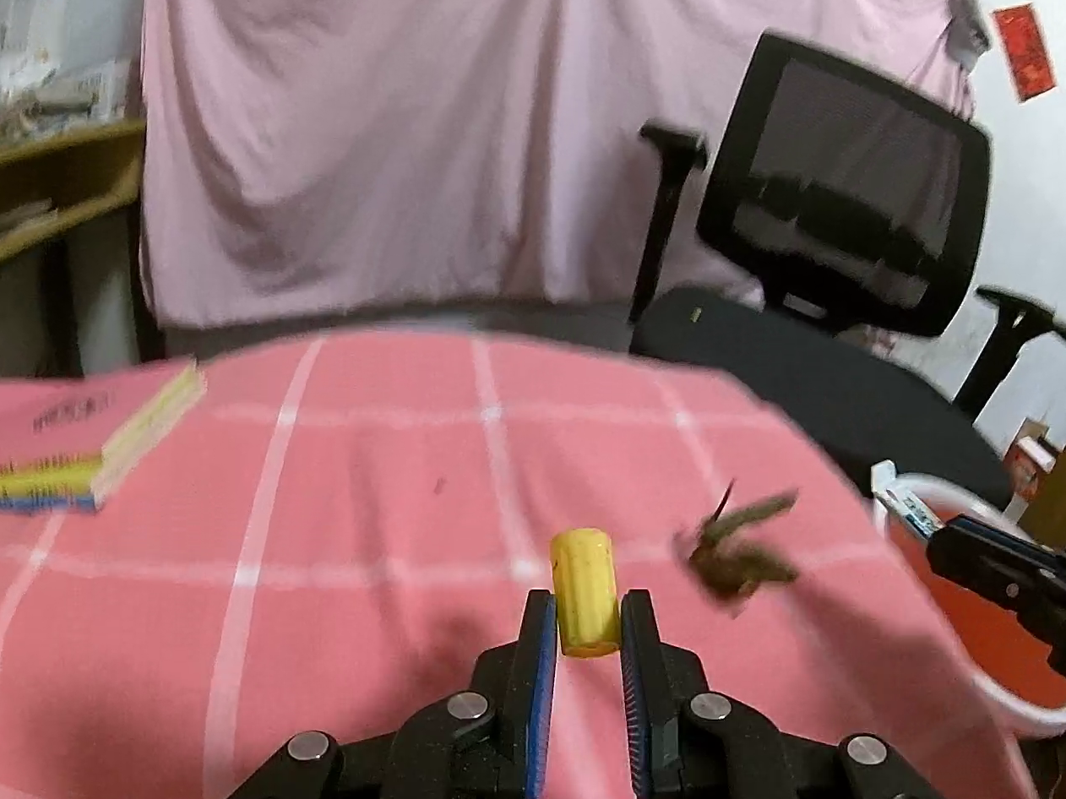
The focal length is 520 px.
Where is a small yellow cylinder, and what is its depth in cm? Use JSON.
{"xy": [582, 597], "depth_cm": 11.6}
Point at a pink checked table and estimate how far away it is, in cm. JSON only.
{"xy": [242, 563], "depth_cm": 15.8}
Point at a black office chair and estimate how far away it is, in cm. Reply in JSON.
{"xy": [842, 242], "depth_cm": 70.7}
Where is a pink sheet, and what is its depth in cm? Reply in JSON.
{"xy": [454, 116], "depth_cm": 74.3}
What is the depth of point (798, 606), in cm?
19.8
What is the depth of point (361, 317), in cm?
94.7
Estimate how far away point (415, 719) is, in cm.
7.4
